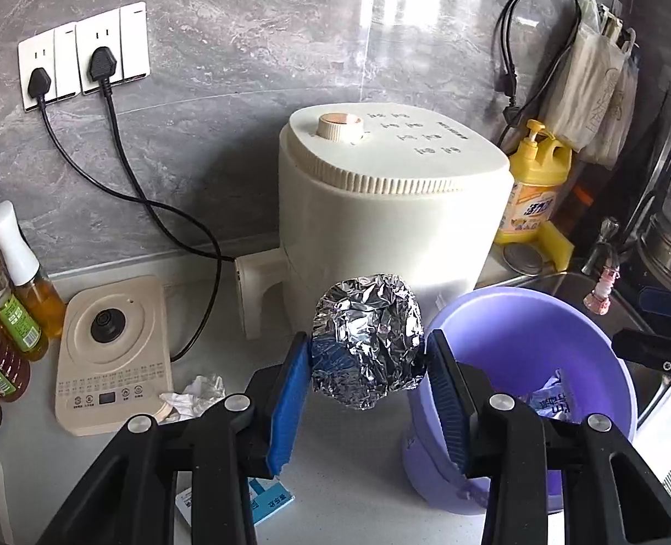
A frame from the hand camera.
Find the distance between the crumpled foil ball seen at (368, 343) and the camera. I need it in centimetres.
11.1
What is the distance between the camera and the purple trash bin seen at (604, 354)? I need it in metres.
0.219
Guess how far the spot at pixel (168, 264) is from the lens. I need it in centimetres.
44.4
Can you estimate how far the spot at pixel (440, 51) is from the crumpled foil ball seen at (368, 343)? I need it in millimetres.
422
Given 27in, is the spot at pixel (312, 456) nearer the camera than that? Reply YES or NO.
YES
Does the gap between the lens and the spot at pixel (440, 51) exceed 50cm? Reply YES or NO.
NO
